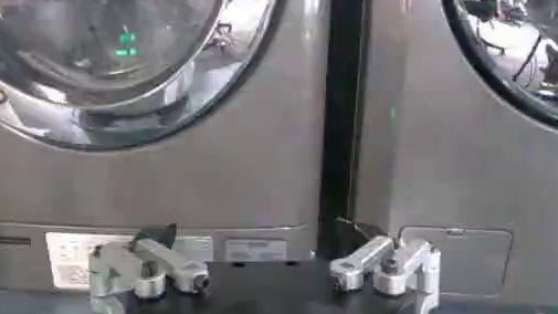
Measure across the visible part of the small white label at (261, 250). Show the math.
Physical size ≈ 9.9 cm
Endpoints: (225, 250), (286, 250)
Apparent size = 286 - 225 = 61 px
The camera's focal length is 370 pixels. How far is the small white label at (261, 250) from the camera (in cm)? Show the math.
Distance from the camera = focal length · physical size / apparent size = 370 · 9.9 / 61 = 60.0 cm
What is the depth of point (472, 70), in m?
0.50
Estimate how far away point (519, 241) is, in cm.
55.6
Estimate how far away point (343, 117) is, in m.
0.60
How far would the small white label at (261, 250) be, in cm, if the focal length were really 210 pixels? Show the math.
Distance from the camera = focal length · physical size / apparent size = 210 · 9.9 / 61 = 34.1 cm
